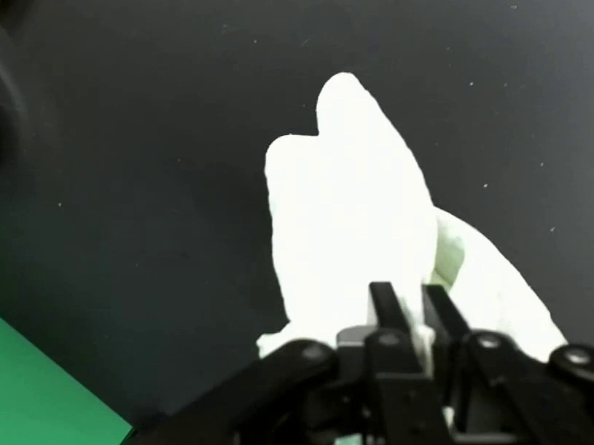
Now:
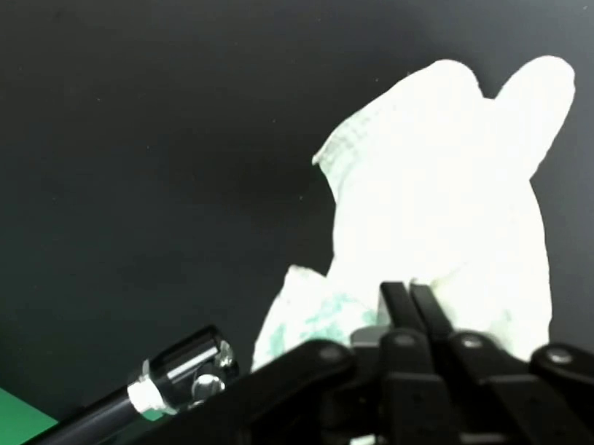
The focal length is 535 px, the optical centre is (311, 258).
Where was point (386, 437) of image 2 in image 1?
on the gripper
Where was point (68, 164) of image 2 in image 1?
[202, 119]
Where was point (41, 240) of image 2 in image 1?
[152, 209]
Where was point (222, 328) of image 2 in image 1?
hidden
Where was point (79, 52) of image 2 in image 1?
out of view
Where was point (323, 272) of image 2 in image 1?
hidden
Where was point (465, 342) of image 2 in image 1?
on the gripper
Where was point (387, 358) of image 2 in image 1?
on the gripper
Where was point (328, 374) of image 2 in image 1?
on the gripper
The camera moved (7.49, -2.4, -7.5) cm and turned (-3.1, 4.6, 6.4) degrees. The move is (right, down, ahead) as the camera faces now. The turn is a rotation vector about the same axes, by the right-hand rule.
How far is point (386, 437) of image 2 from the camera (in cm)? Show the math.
In image 1: it moves with the camera, so can't triangulate
Depth by eye ≈ 8.9 cm
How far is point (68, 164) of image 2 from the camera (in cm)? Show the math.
In image 1: (202, 119)
Lens distortion: small
With the camera's turn undone = (202, 119) rotated by (3.1, -4.6, -6.4) degrees = (137, 100)
Parallax in x = 137 - 68 = 69 px
Pixels from centre = 137 - 311 = -174 px
Depth = (focal length × move right - pixels from centre × move ahead) / parallax = (535 × 7.49 - (-174) × (-7.5)) / 69 = (4007.15 - 1305) / 69 = 2702.15 / 69 = 39.2 cm
